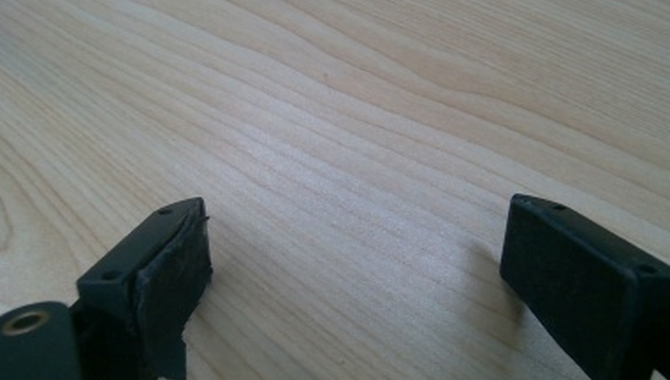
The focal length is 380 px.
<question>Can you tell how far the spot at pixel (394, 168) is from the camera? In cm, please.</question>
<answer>Looks like 12.0 centimetres.</answer>
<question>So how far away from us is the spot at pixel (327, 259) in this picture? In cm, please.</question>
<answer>That's 10.6 centimetres.</answer>
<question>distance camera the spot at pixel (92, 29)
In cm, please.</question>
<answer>14.9 centimetres or so.</answer>
